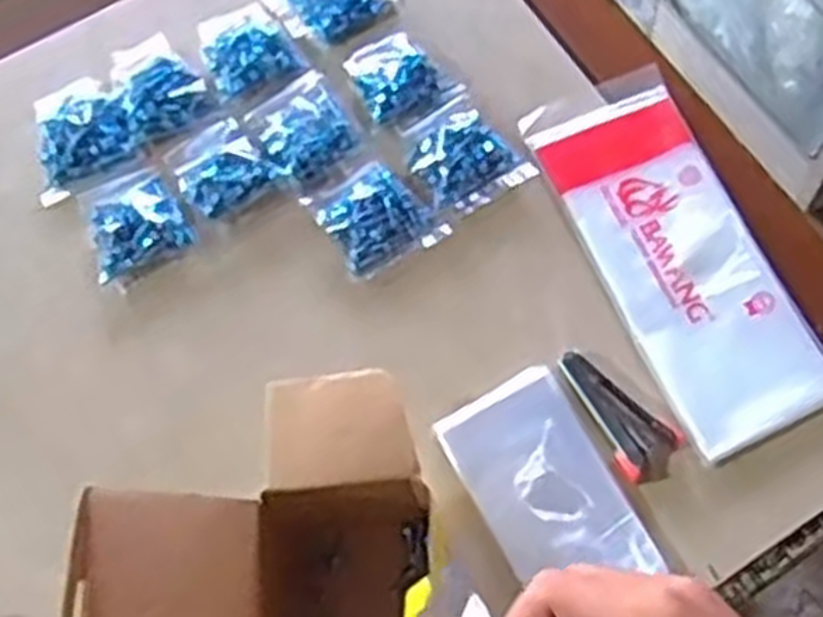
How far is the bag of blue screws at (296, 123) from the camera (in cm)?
76.9
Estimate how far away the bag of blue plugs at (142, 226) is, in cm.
74.0
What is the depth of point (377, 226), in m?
0.735
